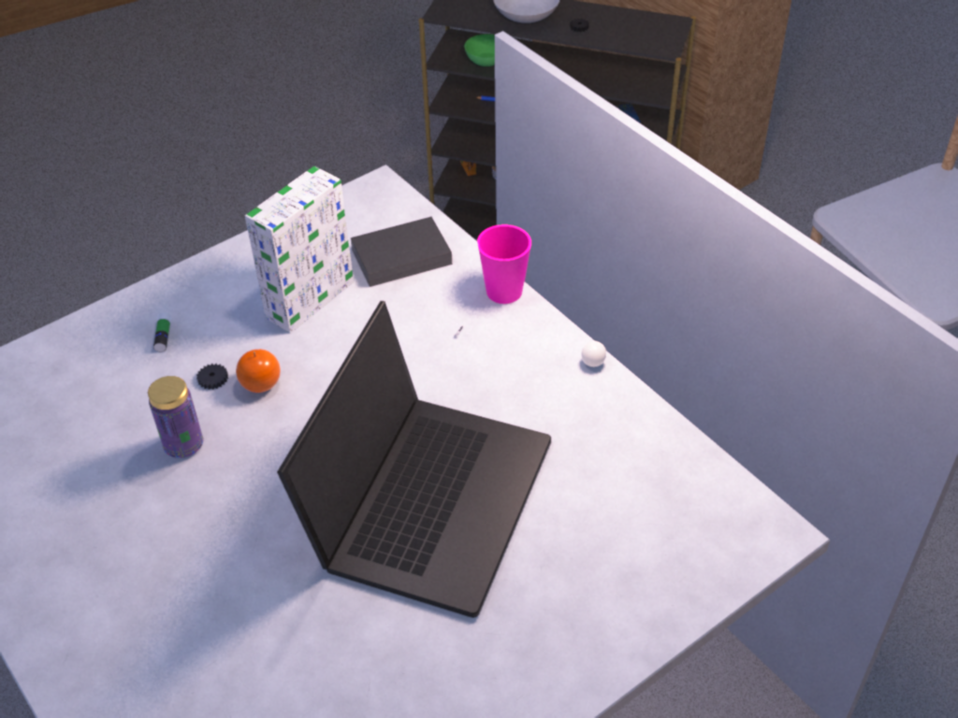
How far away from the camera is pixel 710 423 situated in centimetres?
230.8

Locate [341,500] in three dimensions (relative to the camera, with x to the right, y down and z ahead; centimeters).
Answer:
(-18.9, 19.4, 167.9)

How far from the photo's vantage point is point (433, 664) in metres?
1.575

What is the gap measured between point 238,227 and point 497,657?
225.3 cm

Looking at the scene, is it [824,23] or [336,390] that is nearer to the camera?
[336,390]

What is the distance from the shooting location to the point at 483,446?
1806 mm

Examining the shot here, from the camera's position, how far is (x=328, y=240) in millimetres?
1961

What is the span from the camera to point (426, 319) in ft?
6.590

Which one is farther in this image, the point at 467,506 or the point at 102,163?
the point at 102,163

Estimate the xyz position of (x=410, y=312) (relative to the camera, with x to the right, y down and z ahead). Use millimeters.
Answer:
(-113, -76, 2020)

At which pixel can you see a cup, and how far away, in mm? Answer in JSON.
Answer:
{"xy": [504, 271], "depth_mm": 1963}

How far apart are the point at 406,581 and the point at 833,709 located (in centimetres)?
118.7

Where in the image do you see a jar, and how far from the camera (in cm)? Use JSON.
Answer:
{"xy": [175, 416], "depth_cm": 174.5}

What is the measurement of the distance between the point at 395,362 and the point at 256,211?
0.323 m

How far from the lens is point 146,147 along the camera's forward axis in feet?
12.615

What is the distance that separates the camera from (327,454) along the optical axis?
1633 mm

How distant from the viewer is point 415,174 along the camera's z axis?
372.6 cm

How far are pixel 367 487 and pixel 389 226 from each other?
596mm

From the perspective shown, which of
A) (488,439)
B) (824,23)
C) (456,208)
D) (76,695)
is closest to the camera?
(76,695)
